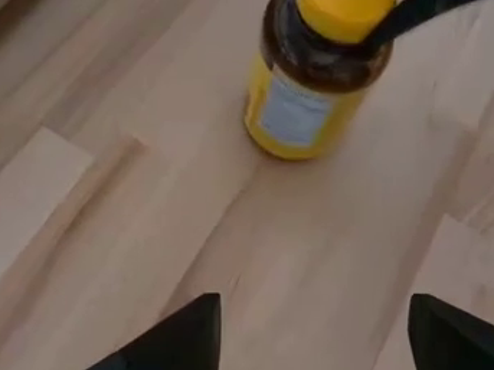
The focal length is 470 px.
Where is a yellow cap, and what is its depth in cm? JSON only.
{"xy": [347, 0], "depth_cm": 21.5}
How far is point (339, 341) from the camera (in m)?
0.312
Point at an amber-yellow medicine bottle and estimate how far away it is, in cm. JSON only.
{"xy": [314, 72], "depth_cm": 23.7}
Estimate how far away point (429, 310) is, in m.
0.095
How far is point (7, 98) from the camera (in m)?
0.311
